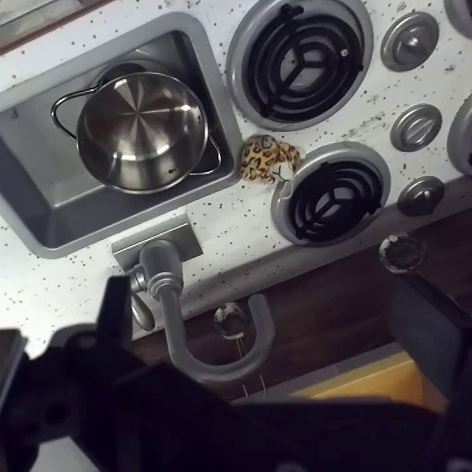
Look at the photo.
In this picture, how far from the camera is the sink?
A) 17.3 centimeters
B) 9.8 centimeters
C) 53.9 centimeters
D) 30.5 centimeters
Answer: C) 53.9 centimeters
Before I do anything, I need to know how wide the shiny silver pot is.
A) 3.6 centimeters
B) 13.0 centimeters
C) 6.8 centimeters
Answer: B) 13.0 centimeters
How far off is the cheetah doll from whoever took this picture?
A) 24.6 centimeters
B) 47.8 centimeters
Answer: B) 47.8 centimeters
